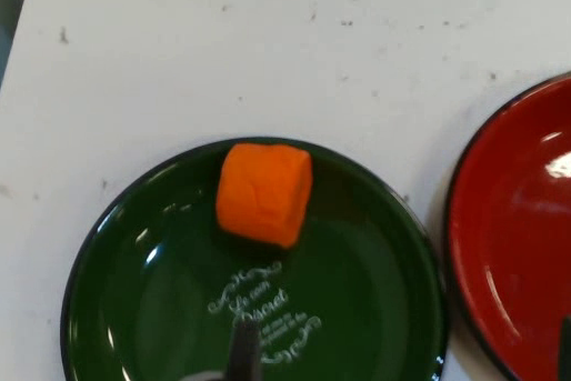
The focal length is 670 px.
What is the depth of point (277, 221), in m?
0.387
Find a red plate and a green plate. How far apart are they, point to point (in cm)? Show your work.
Red plate: pixel (527, 256), depth ≈ 41.5 cm
Green plate: pixel (360, 322), depth ≈ 40.7 cm
Difference across the image ≈ 11.0 cm
Depth difference = 41.5 - 40.7 = 0.8 cm
Distance = sqrt(difference across the image^2 + depth difference^2) = sqrt(11.0^2 + 0.8^2) = 11.0 cm
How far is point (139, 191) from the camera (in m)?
0.421
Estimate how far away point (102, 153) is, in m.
0.468
